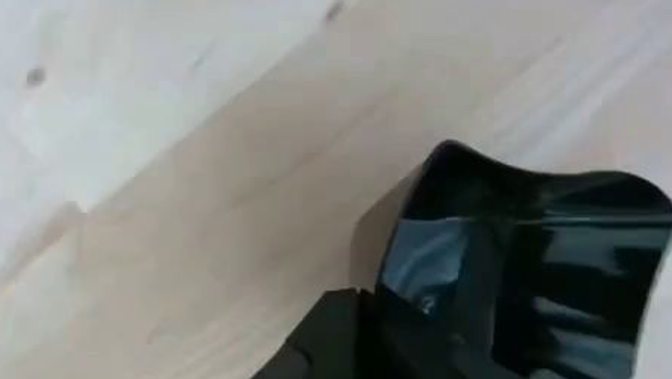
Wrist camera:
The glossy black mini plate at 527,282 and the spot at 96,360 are 5.3 inches apart.
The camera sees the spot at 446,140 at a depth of 5.7 inches.
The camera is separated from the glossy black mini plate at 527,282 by 5.9 inches.
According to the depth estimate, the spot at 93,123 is 5.4 inches from the camera.
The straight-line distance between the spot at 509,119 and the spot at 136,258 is 4.9 inches.
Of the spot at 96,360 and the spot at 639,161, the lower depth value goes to the spot at 96,360.
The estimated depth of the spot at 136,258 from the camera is 5.6 inches.
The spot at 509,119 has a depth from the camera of 6.2 inches.
